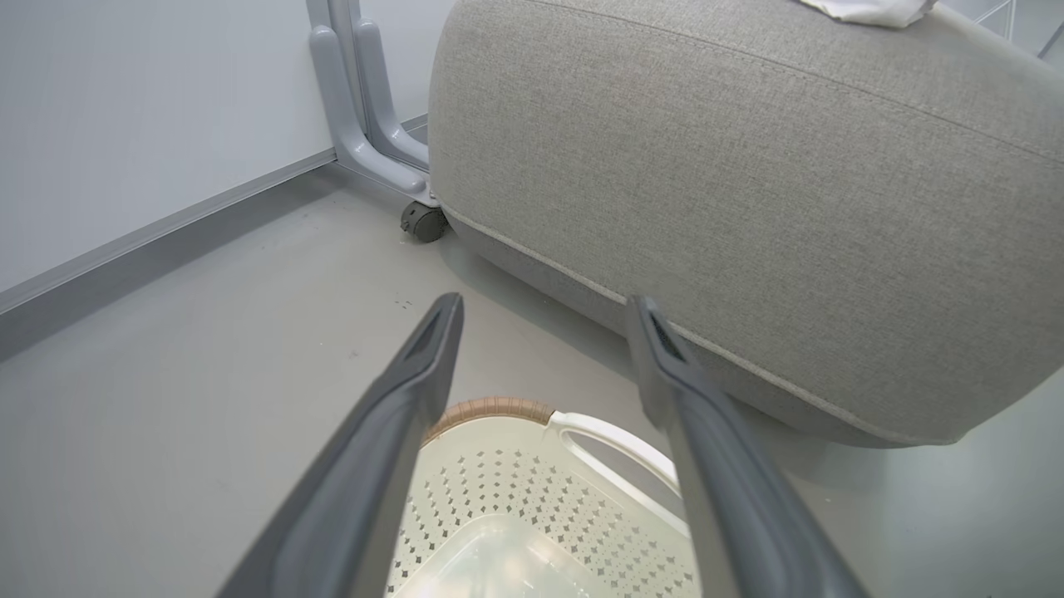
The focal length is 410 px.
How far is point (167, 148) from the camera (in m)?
0.411
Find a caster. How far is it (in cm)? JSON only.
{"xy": [424, 220], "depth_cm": 54.3}
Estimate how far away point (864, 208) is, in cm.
23.8
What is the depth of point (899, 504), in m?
0.364
